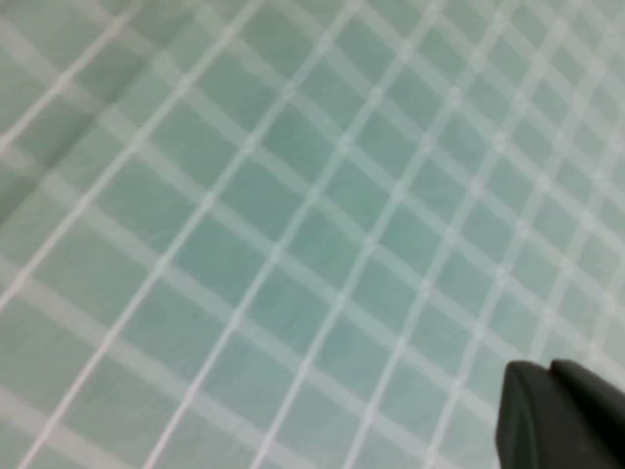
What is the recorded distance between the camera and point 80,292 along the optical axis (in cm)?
29.3

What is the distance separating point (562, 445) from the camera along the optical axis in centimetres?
8.2

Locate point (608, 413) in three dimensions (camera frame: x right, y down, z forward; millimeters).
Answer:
(47, 26, 91)

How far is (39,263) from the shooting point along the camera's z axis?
287mm

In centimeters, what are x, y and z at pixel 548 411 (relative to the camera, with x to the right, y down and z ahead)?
(3.7, 2.6, 9.1)

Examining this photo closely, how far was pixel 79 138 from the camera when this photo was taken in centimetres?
30.5

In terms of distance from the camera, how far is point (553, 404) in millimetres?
94

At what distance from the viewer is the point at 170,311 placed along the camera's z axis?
30.8 centimetres

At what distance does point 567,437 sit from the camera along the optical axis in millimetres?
84

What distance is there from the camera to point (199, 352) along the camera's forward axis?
0.31 m

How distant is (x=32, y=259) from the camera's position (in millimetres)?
286

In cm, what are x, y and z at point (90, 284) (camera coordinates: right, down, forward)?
(-10.6, 2.1, 29.4)
